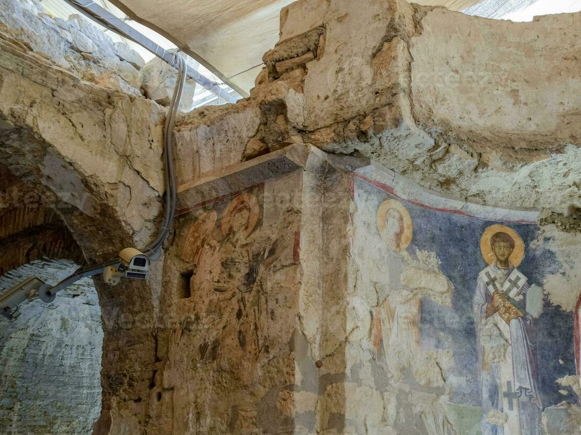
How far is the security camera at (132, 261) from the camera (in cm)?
414.5
